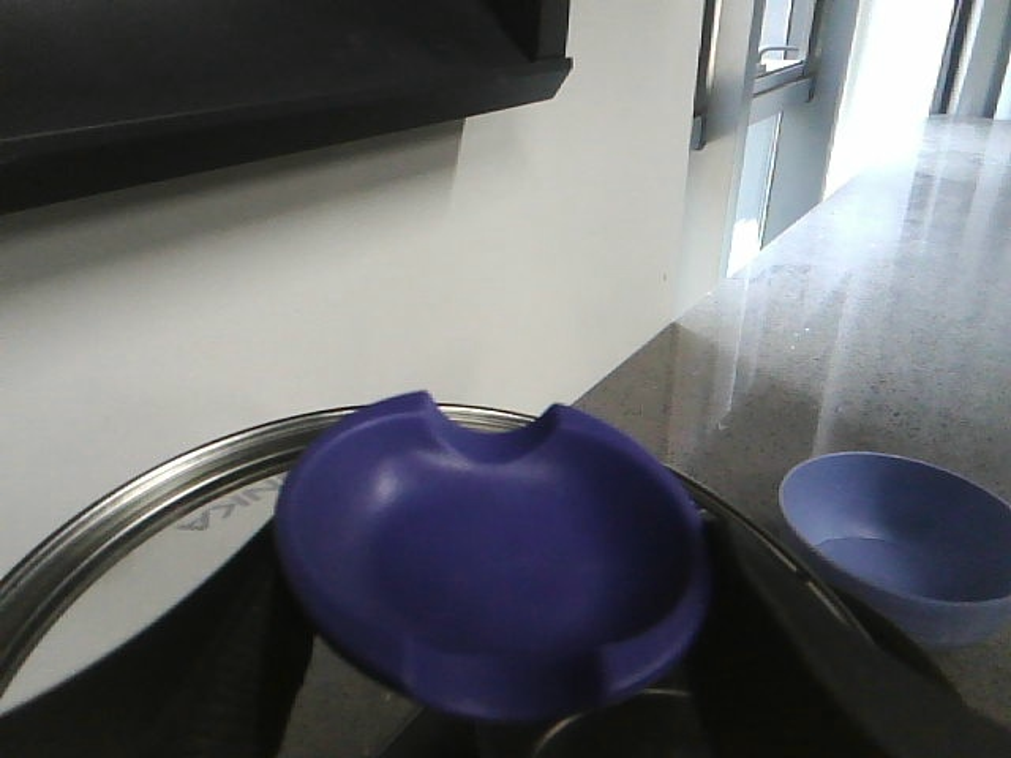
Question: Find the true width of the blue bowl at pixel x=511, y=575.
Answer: 0.056 metres

